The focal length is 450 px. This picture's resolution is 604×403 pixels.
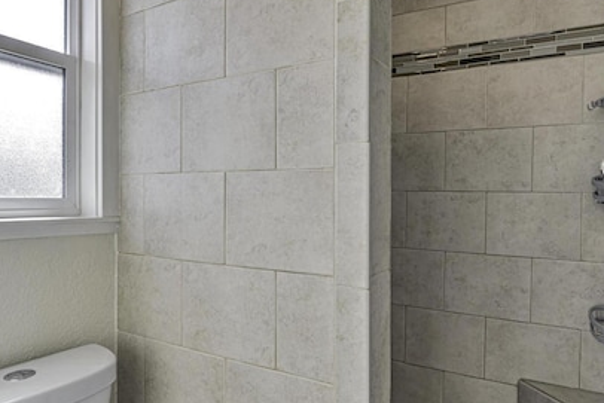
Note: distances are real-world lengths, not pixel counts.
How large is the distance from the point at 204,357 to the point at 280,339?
267 millimetres

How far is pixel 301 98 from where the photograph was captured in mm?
1043

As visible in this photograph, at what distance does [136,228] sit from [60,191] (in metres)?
0.24

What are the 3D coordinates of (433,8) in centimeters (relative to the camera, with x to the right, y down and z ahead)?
(57, -83, 188)

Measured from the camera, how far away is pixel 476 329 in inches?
70.0

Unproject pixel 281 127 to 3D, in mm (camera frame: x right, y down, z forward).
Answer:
(-45, -178, 1076)

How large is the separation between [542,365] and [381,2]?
1459mm

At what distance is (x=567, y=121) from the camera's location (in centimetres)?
159

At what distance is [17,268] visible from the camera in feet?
3.97

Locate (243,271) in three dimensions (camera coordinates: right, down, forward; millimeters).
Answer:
(-146, 178, 1151)

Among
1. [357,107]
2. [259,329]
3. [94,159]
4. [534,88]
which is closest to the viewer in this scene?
[357,107]

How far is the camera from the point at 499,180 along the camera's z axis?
5.67 ft

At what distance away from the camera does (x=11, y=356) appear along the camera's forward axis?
3.95 feet

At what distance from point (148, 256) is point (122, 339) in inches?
11.6

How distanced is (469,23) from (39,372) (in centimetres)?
187

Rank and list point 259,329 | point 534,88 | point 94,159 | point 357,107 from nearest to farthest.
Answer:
point 357,107, point 259,329, point 94,159, point 534,88

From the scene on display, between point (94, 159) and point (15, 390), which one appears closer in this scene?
point (15, 390)

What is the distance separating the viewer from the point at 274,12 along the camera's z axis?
1087 mm

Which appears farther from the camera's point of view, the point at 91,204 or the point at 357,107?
the point at 91,204

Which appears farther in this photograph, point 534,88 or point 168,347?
point 534,88

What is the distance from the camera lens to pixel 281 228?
42.6 inches

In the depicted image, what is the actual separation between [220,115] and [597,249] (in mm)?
1384

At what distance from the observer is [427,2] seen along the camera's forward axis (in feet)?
6.22
